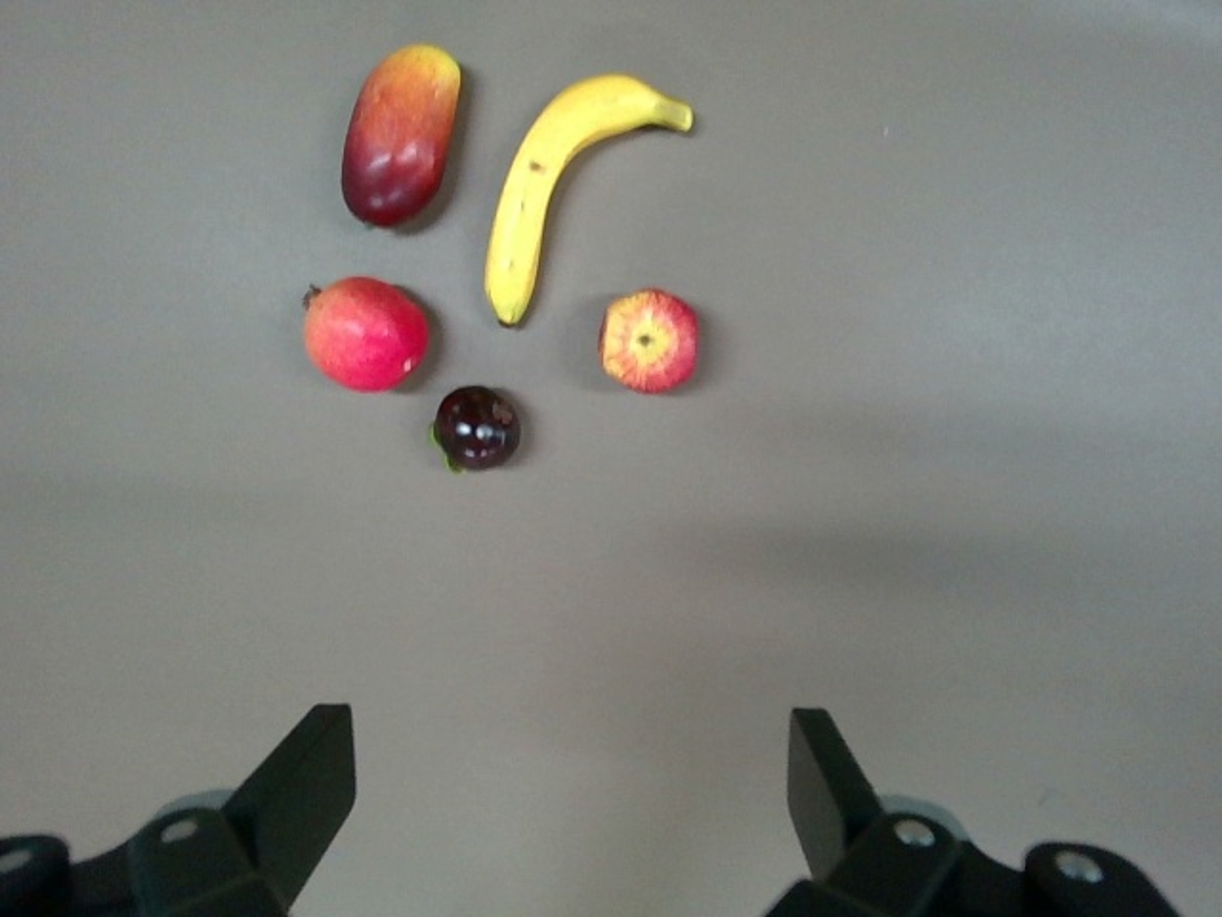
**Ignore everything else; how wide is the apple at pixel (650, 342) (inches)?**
Roughly 2.4 in.

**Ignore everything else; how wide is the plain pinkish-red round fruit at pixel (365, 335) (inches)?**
Roughly 3.0 in.

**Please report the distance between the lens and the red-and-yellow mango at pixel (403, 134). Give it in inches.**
That's 18.6 in.

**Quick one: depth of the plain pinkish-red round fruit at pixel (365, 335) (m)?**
Looks like 0.482 m.

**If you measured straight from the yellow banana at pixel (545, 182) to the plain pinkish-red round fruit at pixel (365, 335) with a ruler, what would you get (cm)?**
Just about 15.6 cm.

